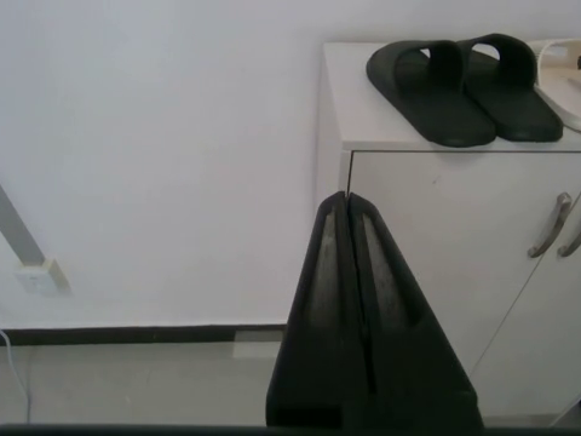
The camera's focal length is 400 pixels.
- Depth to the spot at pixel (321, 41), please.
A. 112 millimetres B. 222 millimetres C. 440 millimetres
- C.
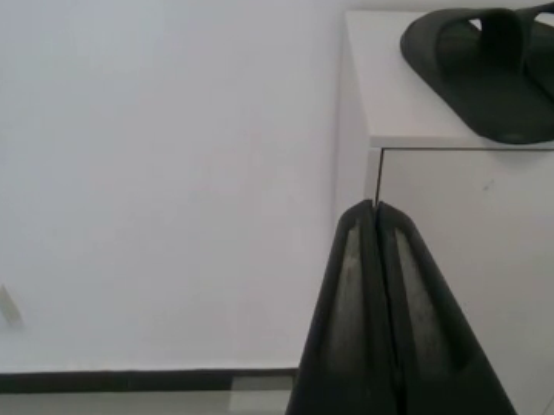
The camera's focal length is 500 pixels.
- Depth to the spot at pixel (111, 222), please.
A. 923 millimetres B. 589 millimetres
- B.
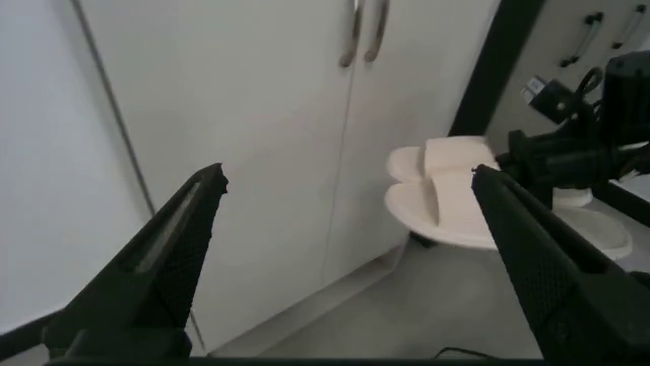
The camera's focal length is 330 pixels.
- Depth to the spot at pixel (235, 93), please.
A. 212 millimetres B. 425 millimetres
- A.
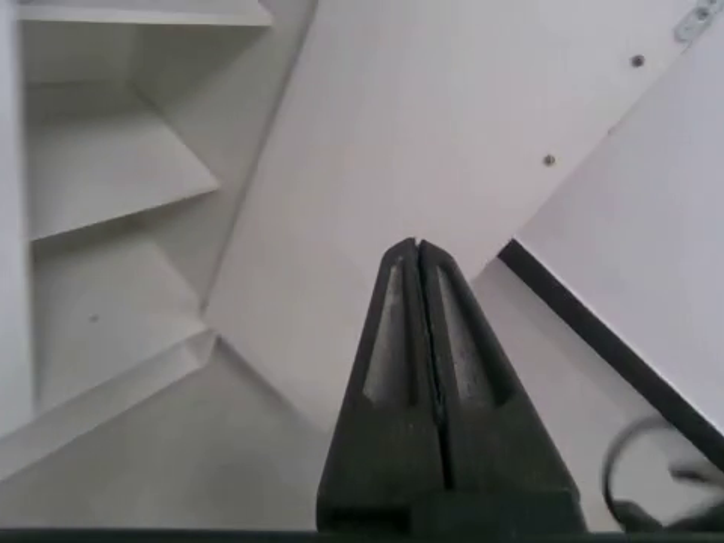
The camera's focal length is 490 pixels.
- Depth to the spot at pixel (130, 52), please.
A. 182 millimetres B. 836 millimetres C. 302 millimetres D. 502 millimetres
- C.
